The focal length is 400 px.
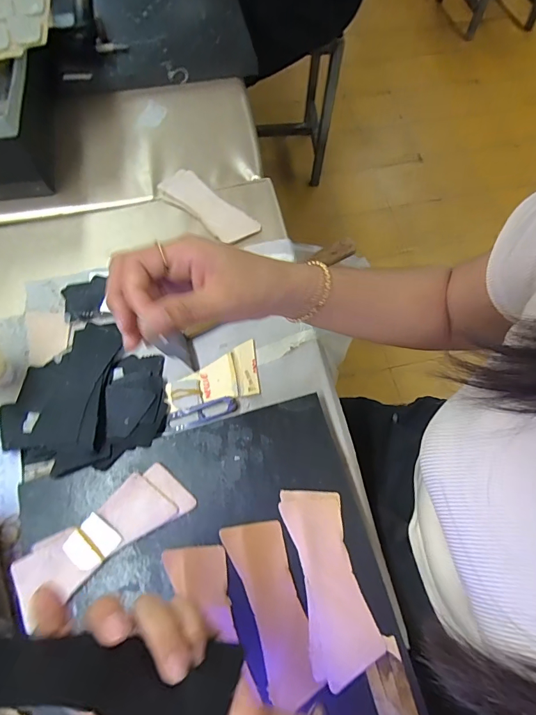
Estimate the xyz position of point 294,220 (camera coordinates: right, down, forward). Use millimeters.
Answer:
(100, -512, 1508)

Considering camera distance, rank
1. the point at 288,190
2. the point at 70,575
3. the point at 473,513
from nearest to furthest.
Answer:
1. the point at 473,513
2. the point at 70,575
3. the point at 288,190

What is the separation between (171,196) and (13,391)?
0.307 meters

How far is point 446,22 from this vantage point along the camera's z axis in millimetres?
1837

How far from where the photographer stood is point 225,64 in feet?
2.025

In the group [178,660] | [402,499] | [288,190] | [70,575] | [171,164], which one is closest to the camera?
[178,660]

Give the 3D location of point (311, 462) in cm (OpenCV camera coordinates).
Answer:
(4.3, 10.3, 39.8)

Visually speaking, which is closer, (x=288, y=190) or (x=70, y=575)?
(x=70, y=575)

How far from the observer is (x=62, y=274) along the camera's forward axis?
0.493 meters

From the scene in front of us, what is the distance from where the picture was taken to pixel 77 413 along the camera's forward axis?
404 millimetres

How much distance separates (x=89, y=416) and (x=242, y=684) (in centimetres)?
27.0

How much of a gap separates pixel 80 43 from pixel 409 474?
74.2cm

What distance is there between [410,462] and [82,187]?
545mm

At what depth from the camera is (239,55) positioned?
0.615 m

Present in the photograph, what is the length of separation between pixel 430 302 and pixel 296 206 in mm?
1240

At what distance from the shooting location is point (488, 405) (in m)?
0.237

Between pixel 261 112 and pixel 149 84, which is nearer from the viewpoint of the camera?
pixel 149 84

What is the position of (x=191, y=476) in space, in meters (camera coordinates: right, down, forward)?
(-0.074, 0.114, 0.387)

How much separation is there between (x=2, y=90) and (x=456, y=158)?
5.098ft

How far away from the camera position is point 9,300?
49.0 centimetres

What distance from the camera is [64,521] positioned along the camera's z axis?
36.9 cm

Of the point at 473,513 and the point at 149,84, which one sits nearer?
the point at 473,513

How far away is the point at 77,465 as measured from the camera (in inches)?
14.87
